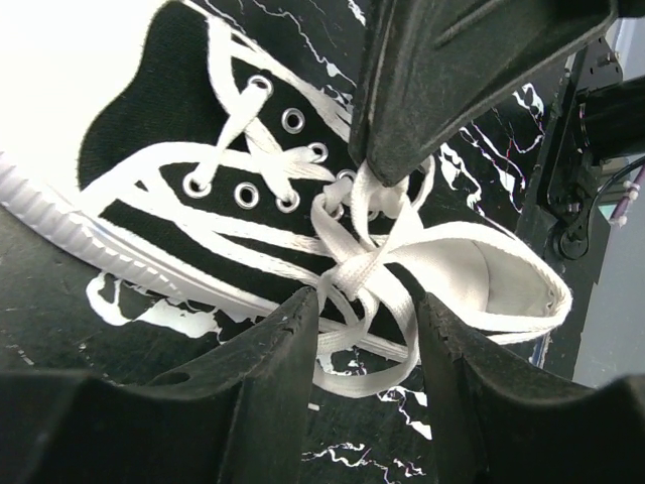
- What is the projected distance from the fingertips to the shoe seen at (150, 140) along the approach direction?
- 3.0 centimetres
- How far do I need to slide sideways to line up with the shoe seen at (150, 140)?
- left by 6.8 centimetres
